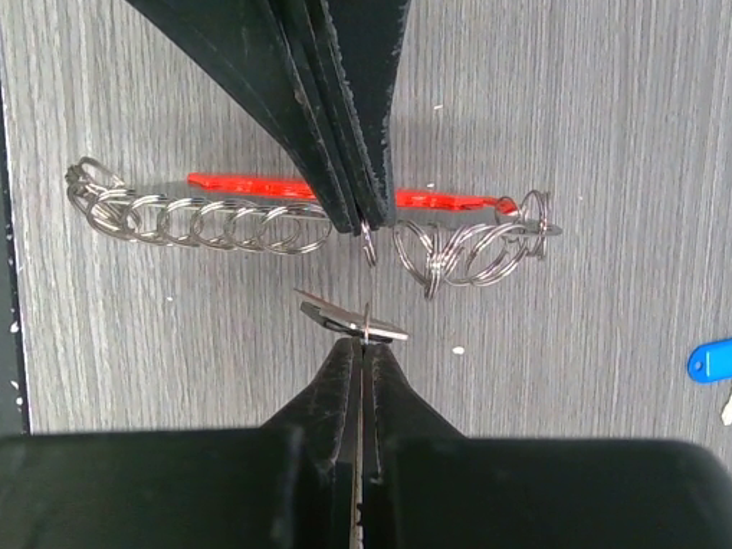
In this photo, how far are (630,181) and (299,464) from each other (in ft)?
0.93

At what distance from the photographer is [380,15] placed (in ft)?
0.28

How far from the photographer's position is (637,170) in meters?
0.28

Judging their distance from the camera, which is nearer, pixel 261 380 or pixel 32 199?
pixel 32 199

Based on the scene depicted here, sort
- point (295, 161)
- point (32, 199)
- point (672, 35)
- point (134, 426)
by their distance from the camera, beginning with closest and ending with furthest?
point (295, 161), point (32, 199), point (134, 426), point (672, 35)

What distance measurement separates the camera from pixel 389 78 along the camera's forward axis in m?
0.10

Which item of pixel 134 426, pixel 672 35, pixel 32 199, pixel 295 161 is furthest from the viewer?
pixel 672 35

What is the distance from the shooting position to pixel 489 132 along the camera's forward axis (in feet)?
0.85

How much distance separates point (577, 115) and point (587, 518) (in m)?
0.27

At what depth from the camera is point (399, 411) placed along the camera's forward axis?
9.4 cm

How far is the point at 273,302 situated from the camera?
24.8cm

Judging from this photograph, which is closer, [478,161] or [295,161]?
[295,161]

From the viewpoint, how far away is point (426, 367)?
270mm

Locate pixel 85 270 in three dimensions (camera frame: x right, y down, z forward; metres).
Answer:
(-0.114, -0.001, 0.229)

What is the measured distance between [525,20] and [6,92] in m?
0.22

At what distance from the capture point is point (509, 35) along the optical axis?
254 millimetres

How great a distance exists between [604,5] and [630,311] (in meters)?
0.15

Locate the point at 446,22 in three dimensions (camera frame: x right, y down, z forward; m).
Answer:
(0.035, -0.110, 0.247)

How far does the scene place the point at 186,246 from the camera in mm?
235

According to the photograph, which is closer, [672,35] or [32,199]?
[32,199]

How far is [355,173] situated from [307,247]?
126 millimetres

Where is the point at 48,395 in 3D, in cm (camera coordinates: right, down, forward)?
(-13.2, 5.1, 23.3)

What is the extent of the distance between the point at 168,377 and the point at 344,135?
0.17 metres
